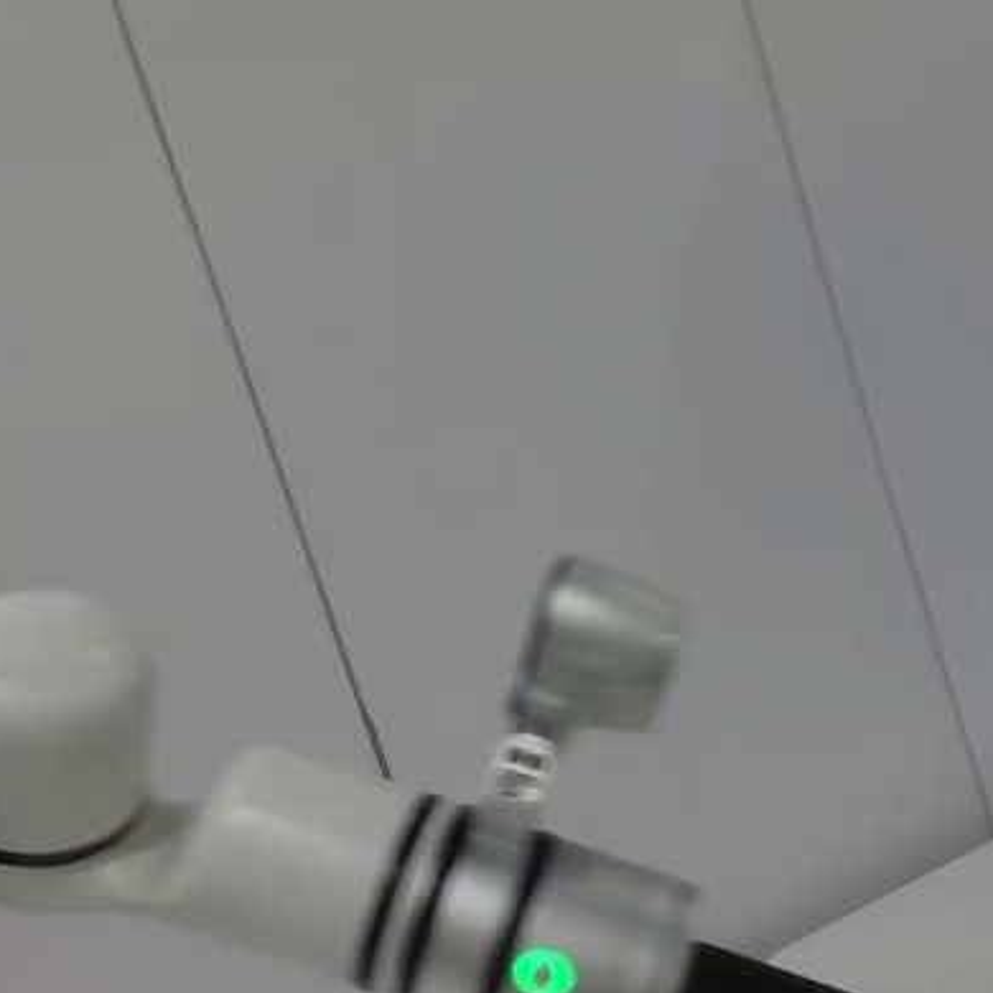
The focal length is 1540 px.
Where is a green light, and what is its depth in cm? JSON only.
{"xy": [543, 973], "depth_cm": 45.8}
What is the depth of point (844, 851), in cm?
102.2
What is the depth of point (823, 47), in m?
1.004
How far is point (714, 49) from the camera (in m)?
0.974
